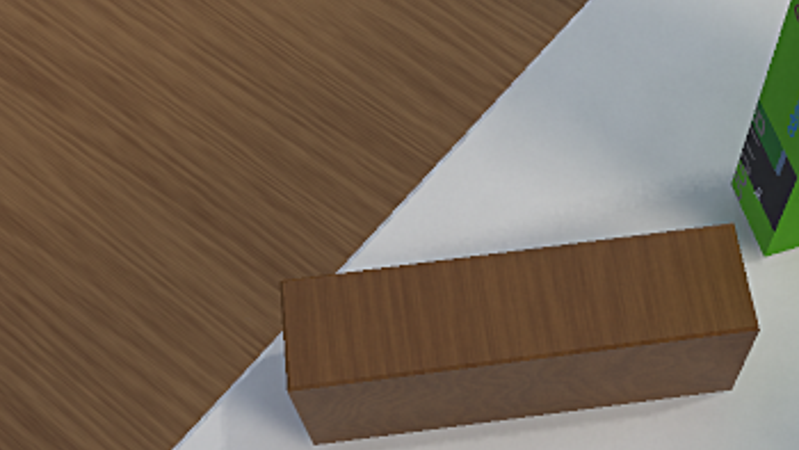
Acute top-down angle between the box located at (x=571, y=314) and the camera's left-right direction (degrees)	6
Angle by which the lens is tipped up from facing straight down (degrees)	28
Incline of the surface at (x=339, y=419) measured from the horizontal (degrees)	90
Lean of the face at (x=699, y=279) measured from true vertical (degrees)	90
